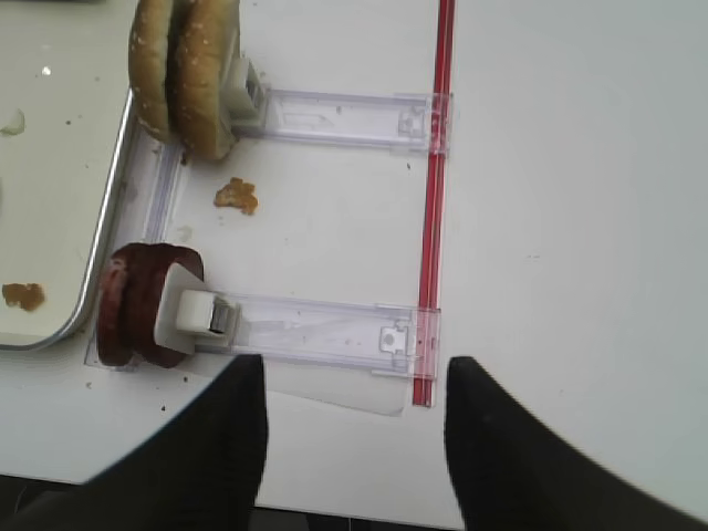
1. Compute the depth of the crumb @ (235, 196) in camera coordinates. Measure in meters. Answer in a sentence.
From the lens, the crumb @ (235, 196) is about 0.326 m away.
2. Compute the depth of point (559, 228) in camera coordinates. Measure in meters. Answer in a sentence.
From the lens, point (559, 228) is about 0.315 m away.
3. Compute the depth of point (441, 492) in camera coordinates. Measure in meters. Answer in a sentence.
From the lens, point (441, 492) is about 0.277 m away.
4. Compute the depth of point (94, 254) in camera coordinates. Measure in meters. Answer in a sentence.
From the lens, point (94, 254) is about 0.300 m away.
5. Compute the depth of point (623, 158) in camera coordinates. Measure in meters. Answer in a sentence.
From the lens, point (623, 158) is about 0.325 m away.
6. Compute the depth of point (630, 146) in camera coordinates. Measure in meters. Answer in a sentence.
From the lens, point (630, 146) is about 0.327 m away.
